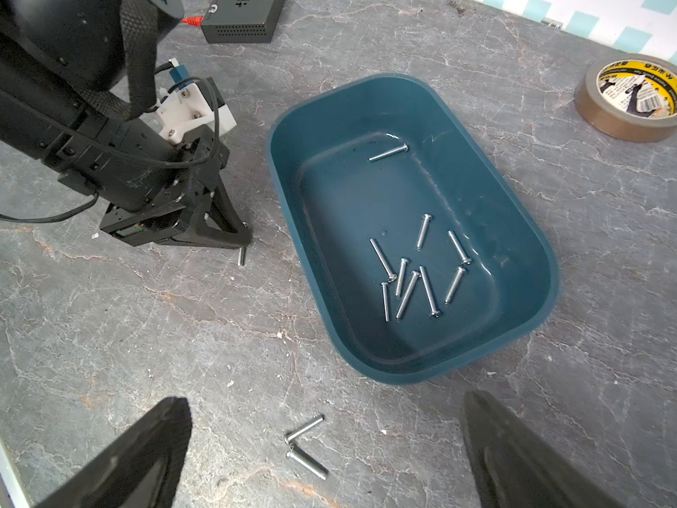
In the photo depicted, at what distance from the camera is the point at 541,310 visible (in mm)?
200

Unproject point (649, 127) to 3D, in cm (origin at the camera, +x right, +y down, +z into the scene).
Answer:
(31.0, -11.8, 31.2)

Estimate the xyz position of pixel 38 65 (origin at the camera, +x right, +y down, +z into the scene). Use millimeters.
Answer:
(-159, -93, 150)

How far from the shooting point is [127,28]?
0.461 feet

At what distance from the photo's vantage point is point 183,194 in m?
0.20

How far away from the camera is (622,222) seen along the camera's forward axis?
11.59 inches

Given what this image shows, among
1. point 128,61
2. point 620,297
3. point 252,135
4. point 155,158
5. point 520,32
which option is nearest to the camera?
point 128,61

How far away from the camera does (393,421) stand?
240mm

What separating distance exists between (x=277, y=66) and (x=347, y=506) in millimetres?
463

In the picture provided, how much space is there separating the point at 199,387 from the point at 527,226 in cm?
28.8

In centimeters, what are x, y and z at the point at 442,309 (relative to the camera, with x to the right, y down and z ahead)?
(8.9, 4.5, 26.8)

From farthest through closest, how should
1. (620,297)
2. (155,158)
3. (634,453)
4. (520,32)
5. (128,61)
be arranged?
(520,32) → (620,297) → (634,453) → (155,158) → (128,61)

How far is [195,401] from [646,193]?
1.500 ft

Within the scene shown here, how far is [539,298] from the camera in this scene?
211 mm

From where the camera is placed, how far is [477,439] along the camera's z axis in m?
0.09

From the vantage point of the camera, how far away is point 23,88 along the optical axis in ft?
0.48

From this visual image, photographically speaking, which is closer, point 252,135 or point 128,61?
point 128,61

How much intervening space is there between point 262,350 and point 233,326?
35mm

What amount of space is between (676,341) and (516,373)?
0.13 m

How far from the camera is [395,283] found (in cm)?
27.9

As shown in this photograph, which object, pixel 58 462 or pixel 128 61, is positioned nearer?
pixel 128 61

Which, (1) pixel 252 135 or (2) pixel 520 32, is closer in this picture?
(1) pixel 252 135

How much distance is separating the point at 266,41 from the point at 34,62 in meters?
0.35
